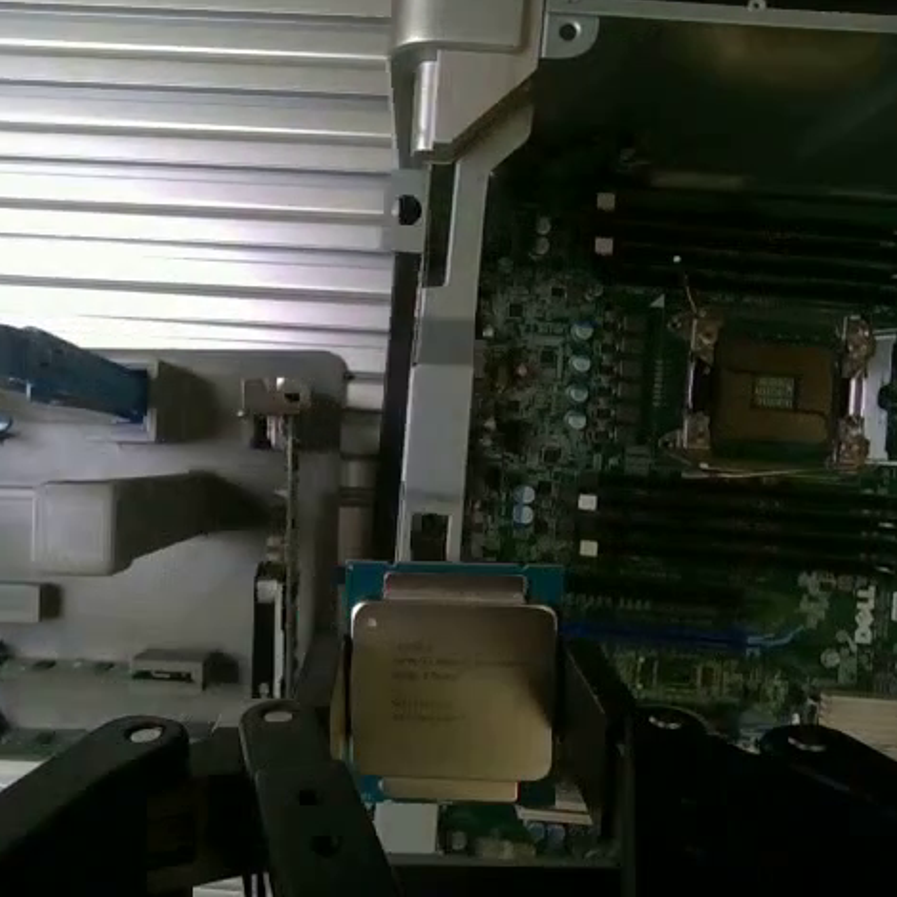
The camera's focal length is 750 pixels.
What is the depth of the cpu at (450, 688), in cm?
13.7
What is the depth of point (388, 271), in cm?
37.6
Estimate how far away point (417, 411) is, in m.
0.20
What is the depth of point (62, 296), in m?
0.38
